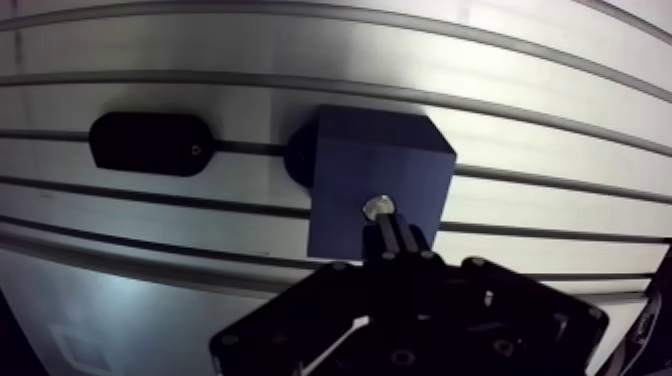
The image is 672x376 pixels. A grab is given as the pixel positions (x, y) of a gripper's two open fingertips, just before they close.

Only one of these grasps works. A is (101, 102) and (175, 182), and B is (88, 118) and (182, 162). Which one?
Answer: A

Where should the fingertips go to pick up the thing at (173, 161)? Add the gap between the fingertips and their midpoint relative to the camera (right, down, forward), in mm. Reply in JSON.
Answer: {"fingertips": [[135, 91], [149, 185]], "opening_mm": 76, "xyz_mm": [-135, -39, 264]}

